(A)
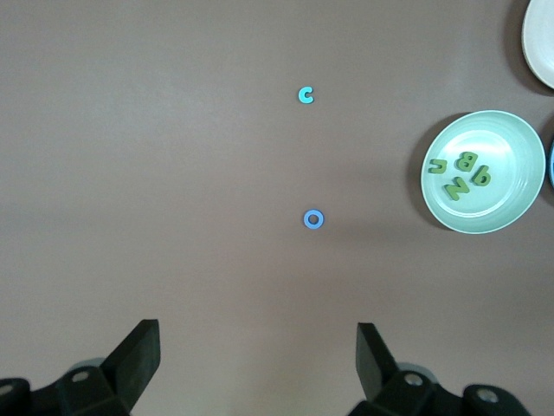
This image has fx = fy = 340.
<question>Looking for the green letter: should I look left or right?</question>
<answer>right</answer>
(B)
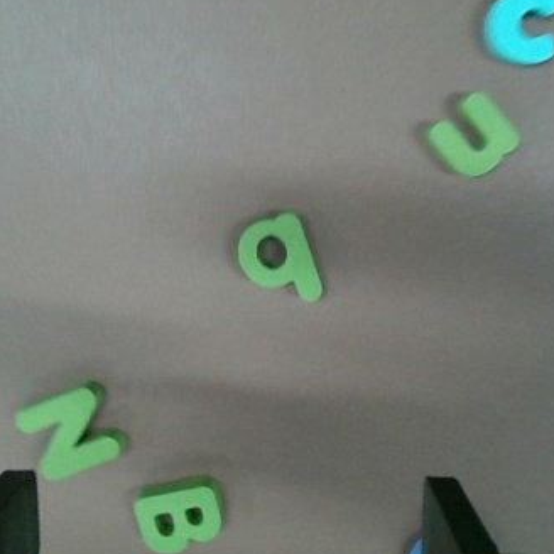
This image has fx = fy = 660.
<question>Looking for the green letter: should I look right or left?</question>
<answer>left</answer>
